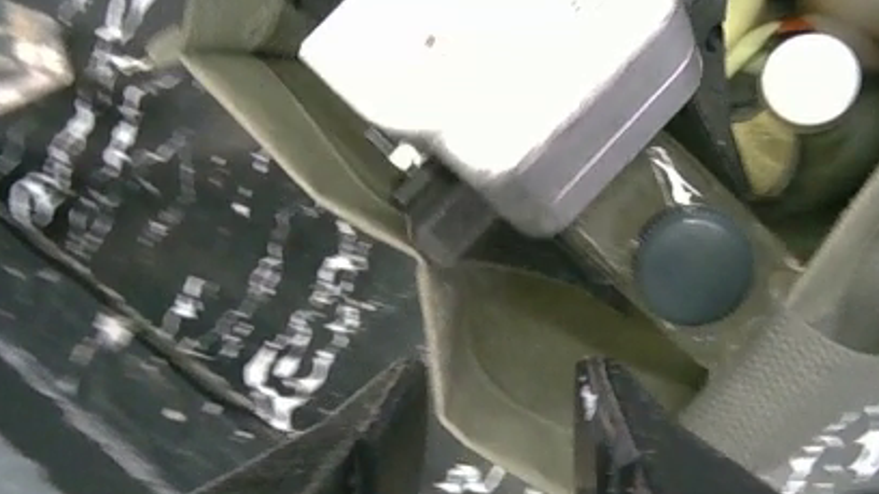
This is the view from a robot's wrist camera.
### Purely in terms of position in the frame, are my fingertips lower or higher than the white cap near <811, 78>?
The fingertips are lower in the frame.

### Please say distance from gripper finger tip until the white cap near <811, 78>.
Around 18.1 centimeters to the white cap near <811, 78>.

